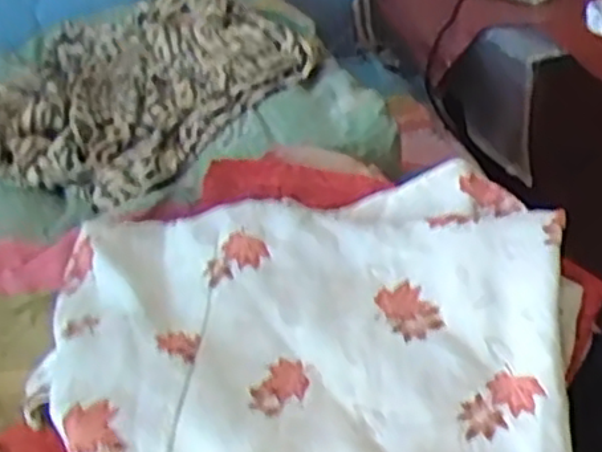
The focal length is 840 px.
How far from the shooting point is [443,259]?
1.645ft

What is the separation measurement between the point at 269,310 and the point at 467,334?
11.4 centimetres

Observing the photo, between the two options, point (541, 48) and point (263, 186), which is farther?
point (541, 48)

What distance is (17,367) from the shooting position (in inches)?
24.99

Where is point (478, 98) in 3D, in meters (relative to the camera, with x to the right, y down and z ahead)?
(0.194, -0.139, 0.923)

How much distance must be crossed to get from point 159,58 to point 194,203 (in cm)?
23.7

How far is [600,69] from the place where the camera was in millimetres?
855

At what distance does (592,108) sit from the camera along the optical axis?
883 mm

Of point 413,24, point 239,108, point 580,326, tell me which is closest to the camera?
point 580,326

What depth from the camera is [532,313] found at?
469 millimetres

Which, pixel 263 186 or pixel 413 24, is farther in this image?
pixel 413 24

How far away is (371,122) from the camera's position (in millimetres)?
730

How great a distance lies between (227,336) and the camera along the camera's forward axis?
0.474 meters

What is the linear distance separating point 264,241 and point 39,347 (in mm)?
226

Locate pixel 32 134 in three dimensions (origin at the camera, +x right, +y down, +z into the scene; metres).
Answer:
(-0.228, -0.077, 0.740)

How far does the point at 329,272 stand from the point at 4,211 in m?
0.353

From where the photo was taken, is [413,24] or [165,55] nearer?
[165,55]

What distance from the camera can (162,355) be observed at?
461 mm

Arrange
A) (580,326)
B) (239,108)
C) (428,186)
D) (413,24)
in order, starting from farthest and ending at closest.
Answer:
(413,24)
(239,108)
(428,186)
(580,326)

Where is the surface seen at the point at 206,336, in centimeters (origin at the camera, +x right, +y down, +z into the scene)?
(-5.3, 6.2, 47.3)

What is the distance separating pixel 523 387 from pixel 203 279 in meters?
0.202

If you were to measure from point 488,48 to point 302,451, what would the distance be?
1.963ft

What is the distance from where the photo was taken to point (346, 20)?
1.112 meters
